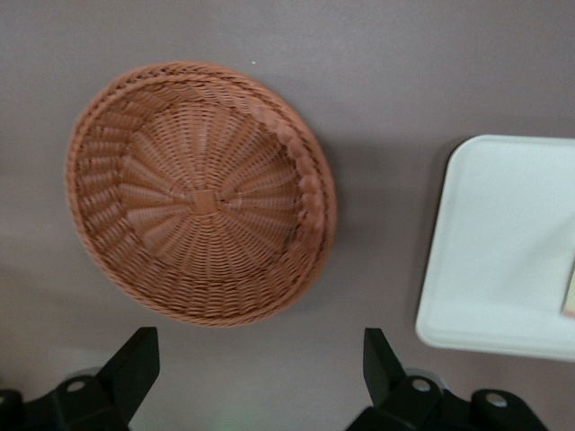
Question: Relative to the gripper, how far over to the left or right is the basket located at (199,189) (mm)? Tell me briefly.
Answer: Close to 91 mm to the left.

Question: Tell me the along-axis distance from the gripper's tips to the tray located at (504,261). Answer in mm. Tell me briefly.
Answer: 236 mm more.

Question: Vertically, in the tool's frame, how far is it from the tool tip's line to the basket located at (199,189) (mm)? Tell me briefly.
Answer: 47 mm up in the tool frame.

